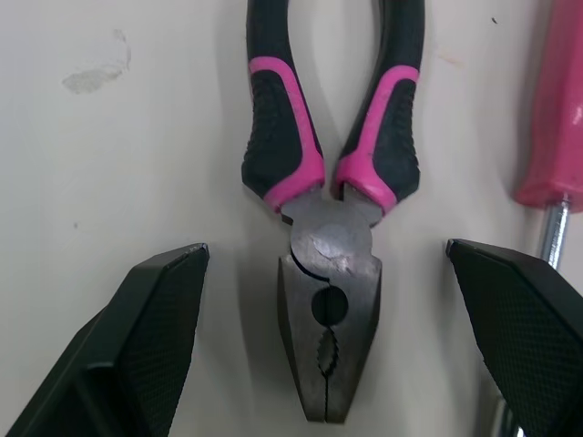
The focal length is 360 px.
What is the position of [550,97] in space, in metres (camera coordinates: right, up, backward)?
(0.075, 0.037, -0.105)

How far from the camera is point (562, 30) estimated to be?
10.9 cm

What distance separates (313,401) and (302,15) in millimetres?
115

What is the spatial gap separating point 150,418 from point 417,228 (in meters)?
0.081

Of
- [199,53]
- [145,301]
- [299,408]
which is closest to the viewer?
[145,301]

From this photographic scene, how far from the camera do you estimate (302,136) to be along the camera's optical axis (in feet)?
0.311

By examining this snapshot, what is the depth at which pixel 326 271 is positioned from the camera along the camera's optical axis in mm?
89

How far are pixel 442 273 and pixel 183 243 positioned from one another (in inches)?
2.91

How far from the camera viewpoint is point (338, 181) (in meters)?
0.098

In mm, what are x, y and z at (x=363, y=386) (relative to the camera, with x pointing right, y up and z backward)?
(18, -44, -96)

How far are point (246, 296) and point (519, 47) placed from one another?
120mm

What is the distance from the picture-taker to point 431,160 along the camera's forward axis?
0.356 feet

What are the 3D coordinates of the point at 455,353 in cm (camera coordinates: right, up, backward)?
(4.3, -3.6, -9.7)

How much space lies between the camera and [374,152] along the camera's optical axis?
0.093 meters

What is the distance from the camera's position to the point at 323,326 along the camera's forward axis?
3.41 inches

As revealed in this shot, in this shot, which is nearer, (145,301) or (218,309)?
(145,301)

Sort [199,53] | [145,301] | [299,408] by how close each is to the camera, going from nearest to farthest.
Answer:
[145,301]
[299,408]
[199,53]

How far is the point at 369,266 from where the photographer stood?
0.291ft

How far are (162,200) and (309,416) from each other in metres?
0.070

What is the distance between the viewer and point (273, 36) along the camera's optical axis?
0.103m

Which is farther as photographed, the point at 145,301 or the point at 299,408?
the point at 299,408

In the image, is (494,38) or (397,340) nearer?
(397,340)

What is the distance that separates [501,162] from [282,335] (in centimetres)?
8.3
